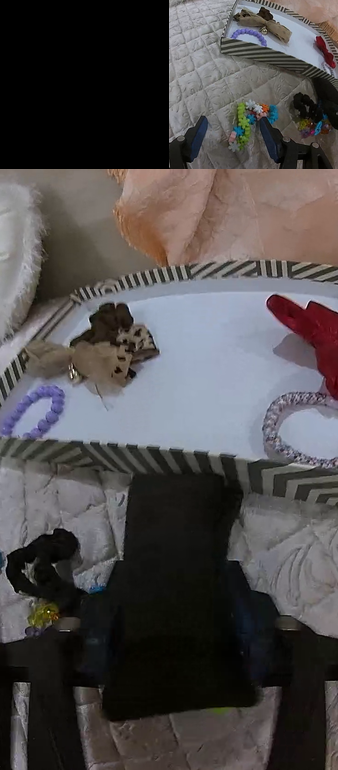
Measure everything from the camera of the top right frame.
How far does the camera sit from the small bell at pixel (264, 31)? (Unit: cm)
20.1
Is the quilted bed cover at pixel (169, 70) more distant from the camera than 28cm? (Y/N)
N
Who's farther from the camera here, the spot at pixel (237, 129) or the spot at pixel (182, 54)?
spot at pixel (182, 54)
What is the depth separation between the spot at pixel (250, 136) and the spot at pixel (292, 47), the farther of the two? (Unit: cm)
10.1
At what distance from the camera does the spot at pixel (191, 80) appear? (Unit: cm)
12.6
